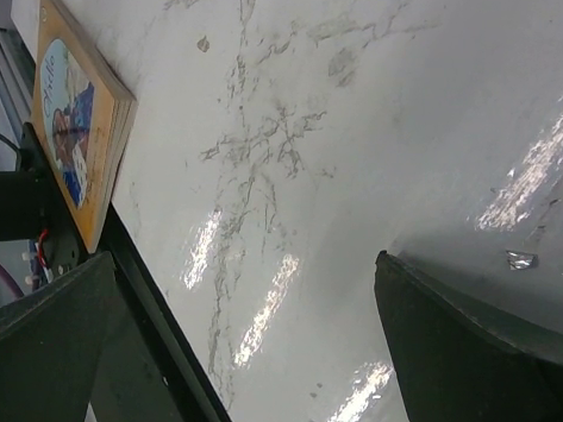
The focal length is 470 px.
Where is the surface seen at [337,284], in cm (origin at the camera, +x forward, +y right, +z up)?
(17.1, 2.0, -2.7)

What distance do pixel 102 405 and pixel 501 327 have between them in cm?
33.2

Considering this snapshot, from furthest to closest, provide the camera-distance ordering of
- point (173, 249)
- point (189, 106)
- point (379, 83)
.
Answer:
point (173, 249), point (189, 106), point (379, 83)

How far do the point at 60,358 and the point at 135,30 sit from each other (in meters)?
0.235

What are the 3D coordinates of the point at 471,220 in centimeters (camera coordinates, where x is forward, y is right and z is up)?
(13.3, 5.3, -0.3)

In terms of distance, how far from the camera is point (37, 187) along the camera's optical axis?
39.3cm

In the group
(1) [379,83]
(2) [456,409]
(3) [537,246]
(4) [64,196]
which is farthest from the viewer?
(4) [64,196]

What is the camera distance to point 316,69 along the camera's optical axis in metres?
0.173

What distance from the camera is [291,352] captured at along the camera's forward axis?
19.2 cm

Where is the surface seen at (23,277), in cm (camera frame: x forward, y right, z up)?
(51.2, -29.5, -7.6)

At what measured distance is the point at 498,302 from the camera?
0.424 feet

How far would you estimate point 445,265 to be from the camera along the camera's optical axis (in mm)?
140

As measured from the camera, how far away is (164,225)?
0.266m

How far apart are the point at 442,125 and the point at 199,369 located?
181 millimetres

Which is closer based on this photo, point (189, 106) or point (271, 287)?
point (271, 287)

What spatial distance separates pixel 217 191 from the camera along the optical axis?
0.225 meters

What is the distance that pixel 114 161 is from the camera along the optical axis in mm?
306

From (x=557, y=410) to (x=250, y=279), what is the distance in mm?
152

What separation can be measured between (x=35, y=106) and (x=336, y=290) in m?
0.396

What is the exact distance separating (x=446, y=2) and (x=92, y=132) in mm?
259

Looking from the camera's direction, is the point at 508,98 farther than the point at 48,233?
No

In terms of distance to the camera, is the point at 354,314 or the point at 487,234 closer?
the point at 487,234

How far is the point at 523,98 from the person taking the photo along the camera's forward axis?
0.121 metres
